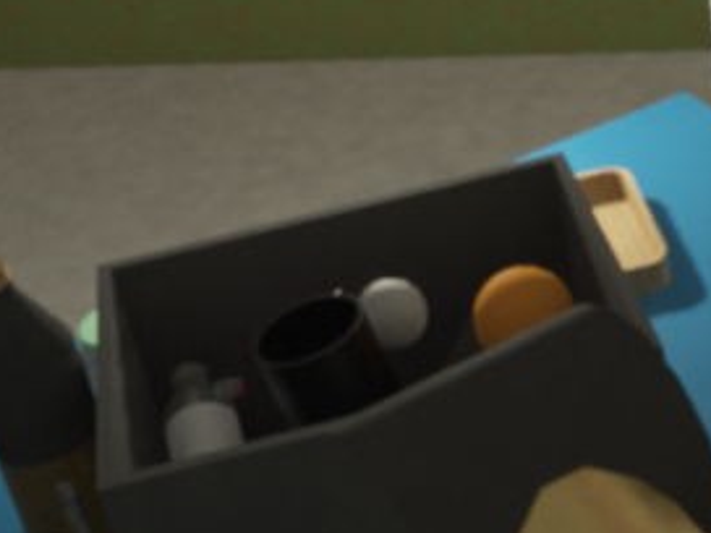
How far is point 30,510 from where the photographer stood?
1360 millimetres

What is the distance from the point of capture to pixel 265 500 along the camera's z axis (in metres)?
1.203

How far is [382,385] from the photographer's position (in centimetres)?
130.8

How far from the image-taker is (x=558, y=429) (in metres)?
0.601

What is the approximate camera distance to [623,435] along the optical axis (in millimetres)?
604

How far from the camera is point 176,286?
144.2 centimetres
